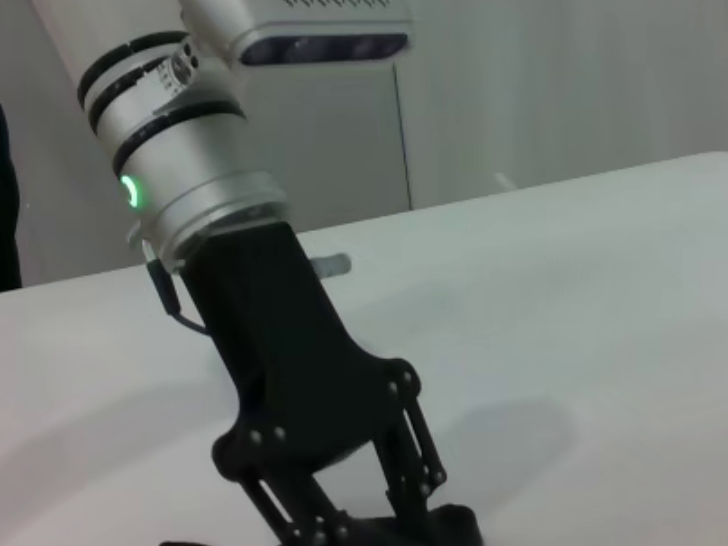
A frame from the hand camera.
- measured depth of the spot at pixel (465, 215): 77.9 cm
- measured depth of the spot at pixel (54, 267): 204.3 cm
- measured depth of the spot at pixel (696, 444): 50.4 cm
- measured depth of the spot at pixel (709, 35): 107.3 cm
